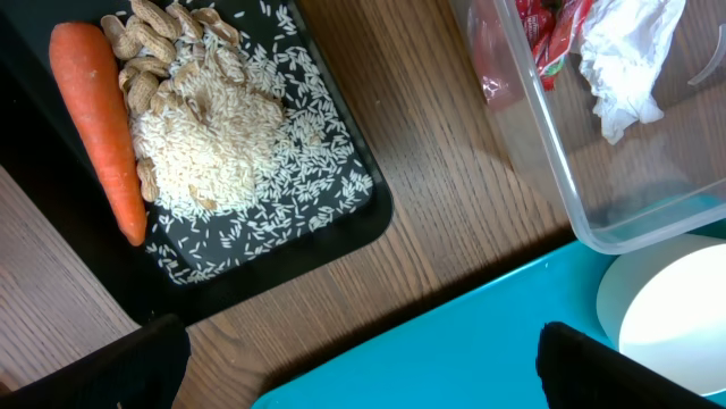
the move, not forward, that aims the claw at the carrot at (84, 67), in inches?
6.0 inches left; 2.0 inches up.

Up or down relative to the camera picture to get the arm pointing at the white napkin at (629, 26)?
Up.

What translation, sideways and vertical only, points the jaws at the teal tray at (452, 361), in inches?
2.9 inches right; 7.0 inches down.

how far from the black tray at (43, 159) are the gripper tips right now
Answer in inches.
9.6 inches.

